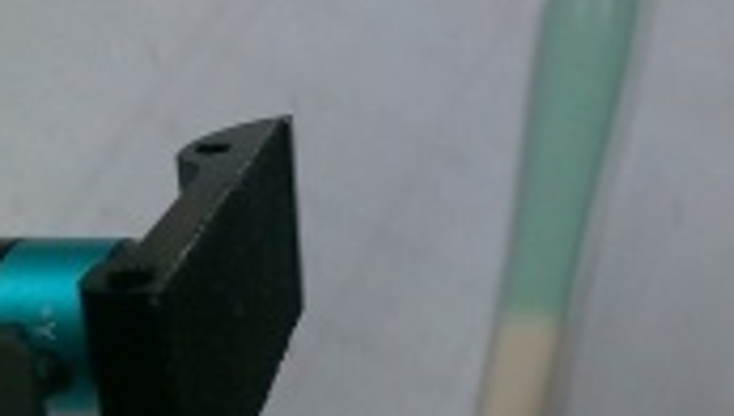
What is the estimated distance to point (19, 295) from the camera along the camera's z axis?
8.3 cm

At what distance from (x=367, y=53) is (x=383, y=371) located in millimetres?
66

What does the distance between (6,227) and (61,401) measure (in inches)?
4.24

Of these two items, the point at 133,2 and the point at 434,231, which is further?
the point at 133,2

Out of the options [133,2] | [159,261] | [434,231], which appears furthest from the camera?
[133,2]

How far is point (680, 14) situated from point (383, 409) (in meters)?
0.10

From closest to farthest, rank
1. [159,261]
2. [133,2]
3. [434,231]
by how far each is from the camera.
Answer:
[159,261] → [434,231] → [133,2]

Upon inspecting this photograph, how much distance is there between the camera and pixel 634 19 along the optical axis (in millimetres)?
190

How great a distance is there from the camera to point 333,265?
6.87 inches

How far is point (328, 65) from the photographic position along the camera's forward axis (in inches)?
7.51

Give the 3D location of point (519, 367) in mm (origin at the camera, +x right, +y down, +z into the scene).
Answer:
(28, 28, 165)

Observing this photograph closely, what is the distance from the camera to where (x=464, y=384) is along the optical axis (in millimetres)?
165

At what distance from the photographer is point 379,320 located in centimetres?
17.0

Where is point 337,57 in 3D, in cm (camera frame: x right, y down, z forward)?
(-0.6, -3.1, 19.1)

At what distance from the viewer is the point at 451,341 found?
0.17 metres

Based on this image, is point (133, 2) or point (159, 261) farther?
point (133, 2)

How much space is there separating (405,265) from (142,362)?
102 mm

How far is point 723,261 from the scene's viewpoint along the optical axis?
169 millimetres

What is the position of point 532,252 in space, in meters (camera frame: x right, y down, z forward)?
(0.032, 0.008, 0.173)

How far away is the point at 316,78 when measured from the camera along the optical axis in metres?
0.19

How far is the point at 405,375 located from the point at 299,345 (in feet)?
0.07
